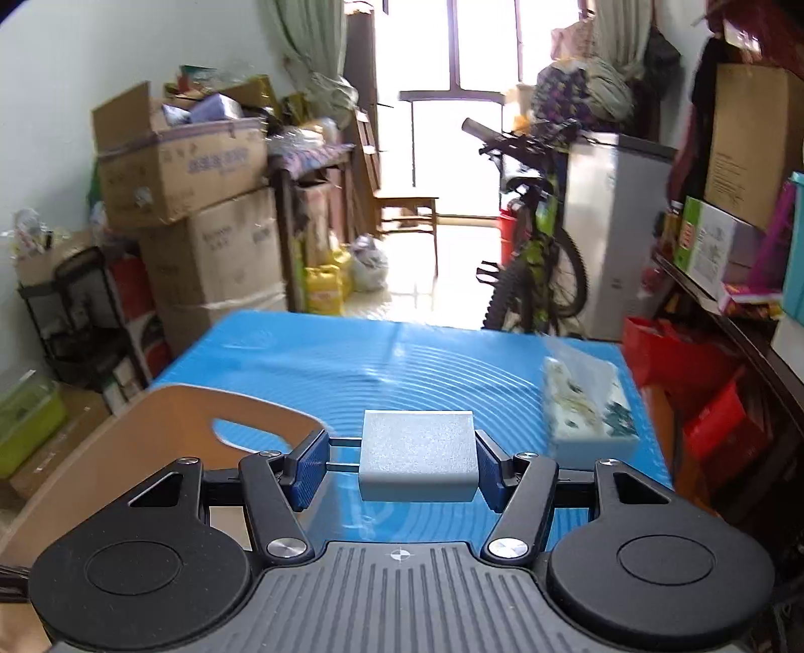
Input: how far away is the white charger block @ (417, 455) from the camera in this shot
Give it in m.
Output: 0.117 m
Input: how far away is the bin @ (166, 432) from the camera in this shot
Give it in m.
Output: 0.286 m
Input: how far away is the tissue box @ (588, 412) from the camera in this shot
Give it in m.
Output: 0.326 m
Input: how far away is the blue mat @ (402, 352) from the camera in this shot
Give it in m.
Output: 0.527 m
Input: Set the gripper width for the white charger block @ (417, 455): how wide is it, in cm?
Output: 3.8 cm
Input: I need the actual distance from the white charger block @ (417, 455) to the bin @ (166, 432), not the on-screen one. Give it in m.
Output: 0.277 m
